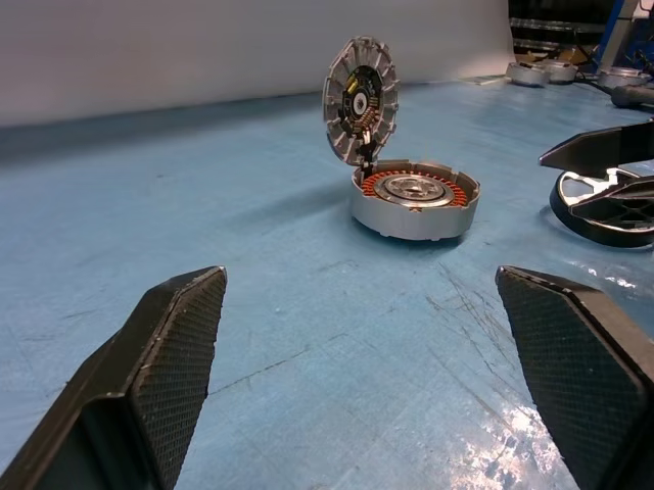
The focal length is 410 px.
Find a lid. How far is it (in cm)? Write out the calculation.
Position in the image: (360, 92)
Edges: (360, 37), (360, 164)
Span in the image = 164 - 37 = 127 px
True span ≈ 8.9 cm
Distance from the camera = focal length · true span / span in the image = 410 · 8.9 / 127 = 28.7 cm
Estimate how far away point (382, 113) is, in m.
0.31
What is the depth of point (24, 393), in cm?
16.6
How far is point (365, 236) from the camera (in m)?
0.29
